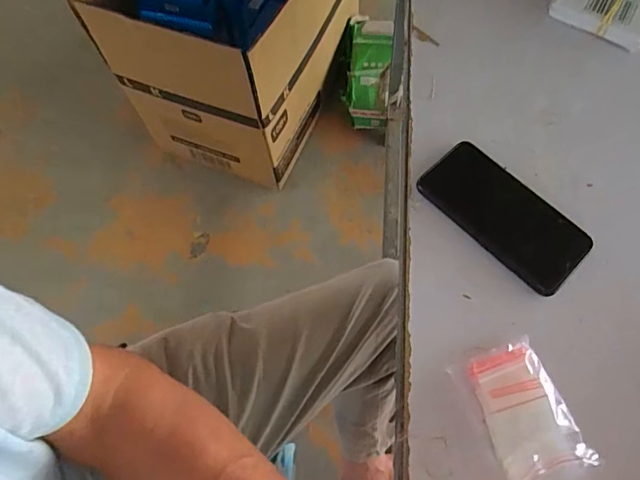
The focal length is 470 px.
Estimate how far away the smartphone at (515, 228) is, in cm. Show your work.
Edges: (439, 160), (573, 273)
Physical size across the line of sight: about 16.4 cm
Size in pixels = sqrt((573 - 439)^2 + (273 - 160)^2) = 175 px
Depth = focal length * physical size / size in pixels = 470 * 16.4 / 175 = 44.0 cm
